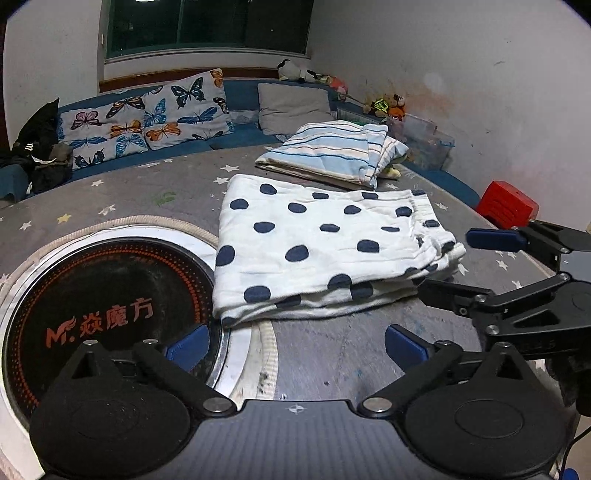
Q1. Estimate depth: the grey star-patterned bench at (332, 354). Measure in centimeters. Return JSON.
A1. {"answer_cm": 19.4}

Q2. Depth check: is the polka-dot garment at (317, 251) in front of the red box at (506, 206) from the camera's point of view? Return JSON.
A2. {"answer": true}

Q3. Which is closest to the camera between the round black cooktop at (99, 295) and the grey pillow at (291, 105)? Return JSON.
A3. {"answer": "round black cooktop"}

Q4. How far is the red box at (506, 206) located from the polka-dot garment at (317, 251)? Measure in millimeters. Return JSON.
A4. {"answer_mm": 1331}

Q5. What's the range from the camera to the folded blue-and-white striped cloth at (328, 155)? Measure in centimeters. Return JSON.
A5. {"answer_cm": 41.8}

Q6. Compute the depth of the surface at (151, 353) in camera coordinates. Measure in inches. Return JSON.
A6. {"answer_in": 3.2}

